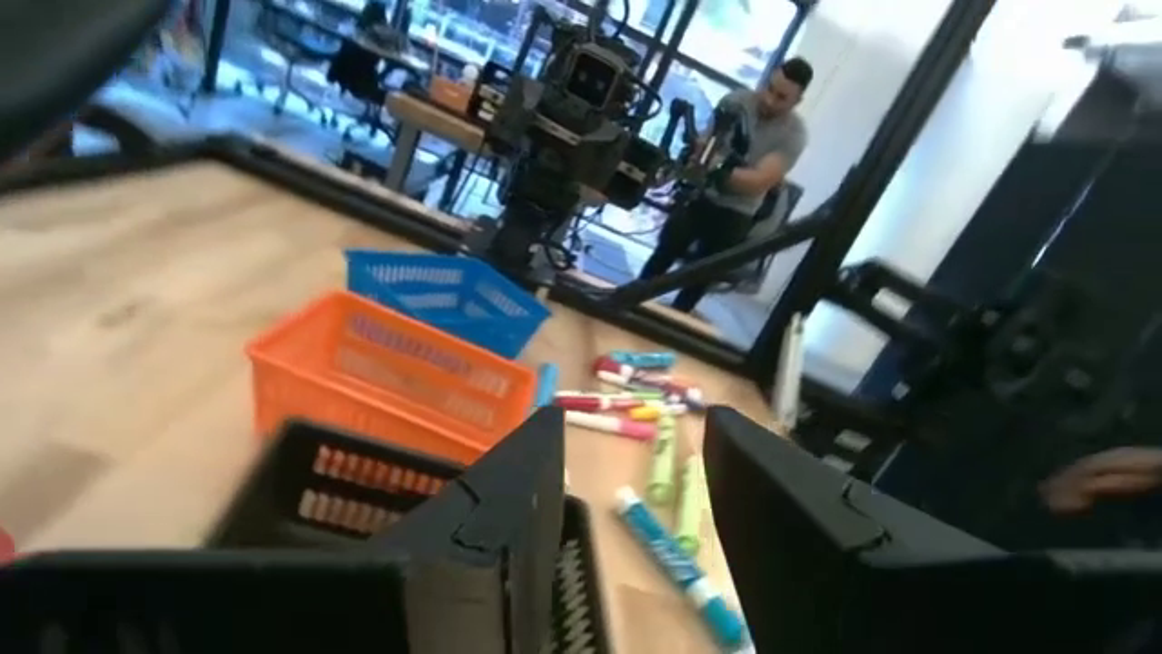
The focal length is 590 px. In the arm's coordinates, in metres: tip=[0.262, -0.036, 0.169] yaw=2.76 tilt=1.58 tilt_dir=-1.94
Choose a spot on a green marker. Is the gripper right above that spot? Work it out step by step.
Green marker: pixel (659, 491)
Spot straight below the gripper: below the picture
Gap right in the picture ≈ 0.117 m
Gap up in the picture ≈ 0.277 m
Picture right, in the arm's axes = (cos(yaw), sin(yaw)) = (cos(2.76), sin(2.76)) = (-0.928, 0.372)
Picture up, in the arm's axes = (-sin(yaw), cos(yaw)) = (-0.372, -0.928)
Move = gap right × picture right + gap up × picture up = 0.117 × (-0.928, 0.372) + 0.277 × (-0.372, -0.928) = (-0.212, -0.214) m
Goal = tip + move = (0.262, -0.036) + (-0.212, -0.214) = (0.050, -0.250) m
Length of the move = √((-0.212)² + (-0.214)²) = 0.301 m
Lined up (within 0.02 m)? 0.301 ≥ 0.02, so no
